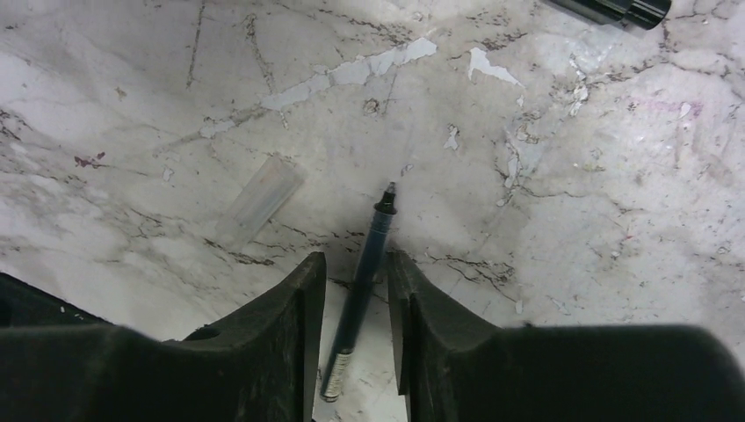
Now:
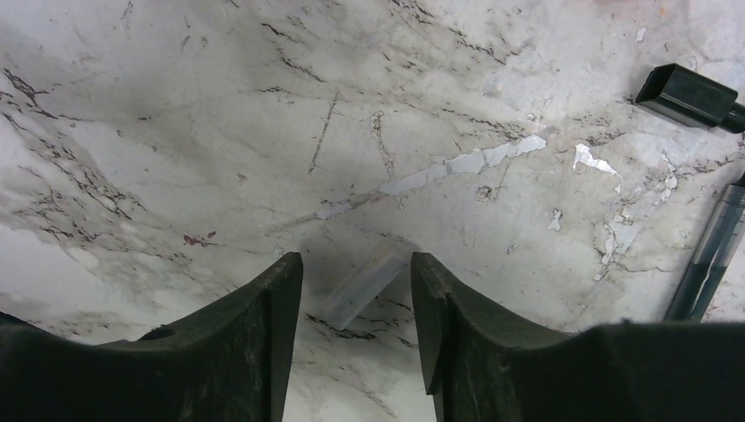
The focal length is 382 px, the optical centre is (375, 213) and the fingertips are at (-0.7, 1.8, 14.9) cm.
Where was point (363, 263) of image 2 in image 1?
[252, 185]
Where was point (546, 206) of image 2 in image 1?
[441, 121]
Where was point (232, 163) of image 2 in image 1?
[108, 77]
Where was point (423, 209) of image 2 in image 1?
[308, 126]
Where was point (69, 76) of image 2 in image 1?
out of view
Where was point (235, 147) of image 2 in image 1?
[109, 59]
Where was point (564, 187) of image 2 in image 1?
[459, 100]
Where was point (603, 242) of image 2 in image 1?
[506, 163]
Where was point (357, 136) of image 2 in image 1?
[231, 44]
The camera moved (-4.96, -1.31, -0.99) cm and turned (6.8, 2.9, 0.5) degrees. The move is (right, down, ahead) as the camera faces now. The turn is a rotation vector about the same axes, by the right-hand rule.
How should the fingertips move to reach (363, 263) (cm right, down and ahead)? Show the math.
Match in image 1: (252, 185)
Lens distortion: small
Corrected for the turn = (252, 185) rotated by (-6.8, -2.9, -0.5) degrees = (230, 231)
Disparity in x = 230 - 363 = -133 px
Pixels from centre = 230 - 375 = -145 px
Depth = (focal length * move right - pixels from centre * move ahead) / disparity = (382 * (-4.96) - (-145) * (-0.99)) / (-133) = (-1894.72 - 143.55) / (-133) = -2038.27 / (-133) = 15.3 cm
Right of the camera = (x - centre x) * depth / focal length = (363 - 375) * 15.3 / 382 = -0.5 cm
Down from the camera = (y - centre y) * depth / focal length = (263 - 213) * 15.3 / 382 = 2.0 cm
Offset = (right, down, depth) - fingertips = (-0.5, 2.0, 15.3) - (-0.7, 1.8, 14.9) = (0.2, 0.2, 0.4) cm
Between the fingers? yes
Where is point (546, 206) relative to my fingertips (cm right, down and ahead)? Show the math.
Match in image 1: (441, 121)
Lens distortion: small
Corrected for the turn = (441, 121) rotated by (-6.8, -2.9, -0.5) degrees = (419, 168)
Disparity in x = 419 - 546 = -127 px
Pixels from centre = 419 - 375 = 44 px
Depth = (focal length * move right - pixels from centre * move ahead) / disparity = (382 * (-4.96) - 44 * (-0.99)) / (-127) = (-1894.72 - (-43.56)) / (-127) = -1851.16 / (-127) = 14.6 cm
Right of the camera = (x - centre x) * depth / focal length = (546 - 375) * 14.6 / 382 = 6.5 cm
Down from the camera = (y - centre y) * depth / focal length = (206 - 213) * 14.6 / 382 = -0.3 cm
Offset = (right, down, depth) - fingertips = (6.5, -0.3, 14.6) - (-0.7, 1.8, 14.9) = (7.2, -2.1, -0.3) cm
Between the fingers? no
